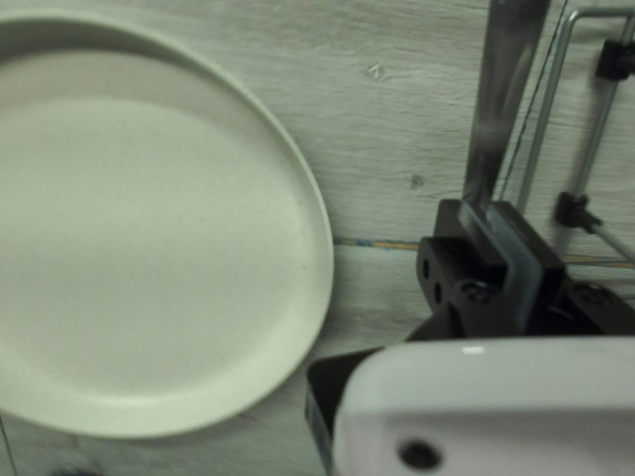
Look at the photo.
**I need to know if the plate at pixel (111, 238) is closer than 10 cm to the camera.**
no

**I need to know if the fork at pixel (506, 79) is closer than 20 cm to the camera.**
yes

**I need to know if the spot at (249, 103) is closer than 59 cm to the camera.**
yes

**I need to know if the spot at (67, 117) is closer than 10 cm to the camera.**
no

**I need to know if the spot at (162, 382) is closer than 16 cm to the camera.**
no

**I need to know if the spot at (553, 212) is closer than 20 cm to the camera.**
no

